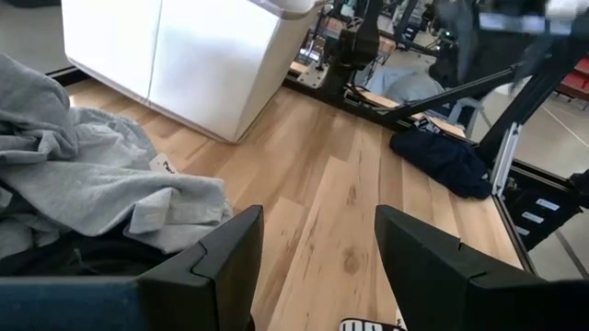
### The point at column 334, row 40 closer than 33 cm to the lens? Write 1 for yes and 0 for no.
0

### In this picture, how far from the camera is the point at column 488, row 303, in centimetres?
5.4 cm

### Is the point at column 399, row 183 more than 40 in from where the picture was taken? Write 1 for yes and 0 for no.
0

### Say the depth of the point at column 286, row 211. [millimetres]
383 mm

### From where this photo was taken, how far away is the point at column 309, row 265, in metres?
0.331 m

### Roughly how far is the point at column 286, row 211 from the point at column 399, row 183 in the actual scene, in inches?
9.3 in

